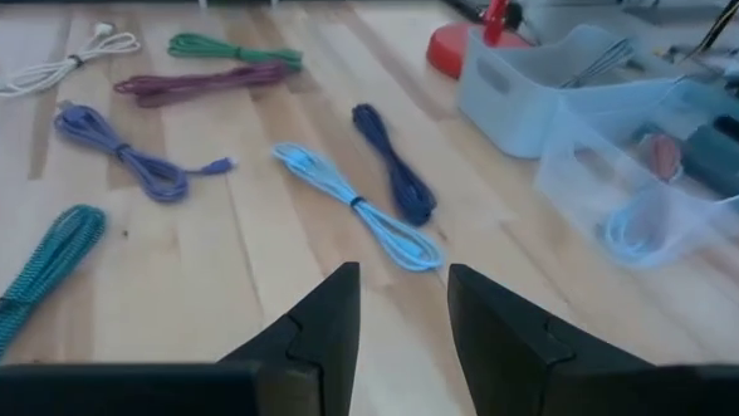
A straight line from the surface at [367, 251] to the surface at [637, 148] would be 31.3 cm long.
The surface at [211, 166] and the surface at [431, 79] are 27.5 cm apart.
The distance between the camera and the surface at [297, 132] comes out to 39.2 cm.
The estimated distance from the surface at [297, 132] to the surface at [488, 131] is 18.7 cm.
